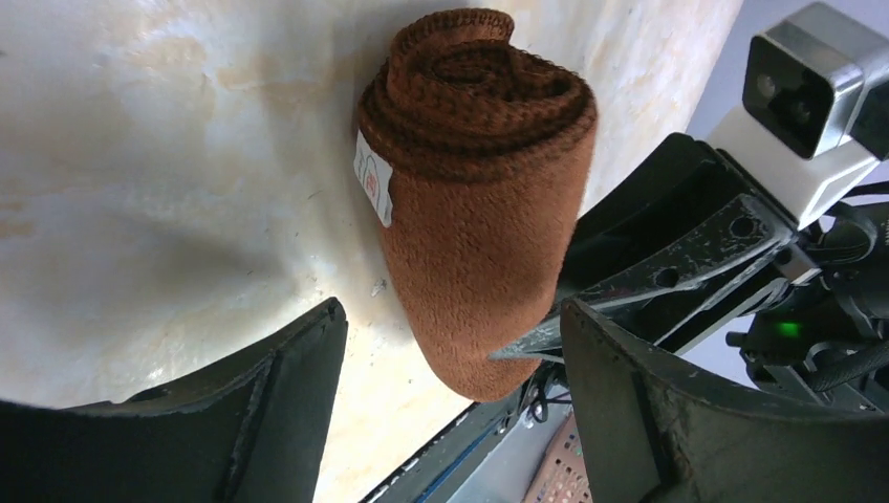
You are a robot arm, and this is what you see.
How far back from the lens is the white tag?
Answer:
Approximately 5.1 inches.
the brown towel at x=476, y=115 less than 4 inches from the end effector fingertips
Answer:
Yes.
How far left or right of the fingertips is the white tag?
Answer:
Left 0.9 inches.
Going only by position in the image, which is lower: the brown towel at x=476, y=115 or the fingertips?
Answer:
The fingertips.
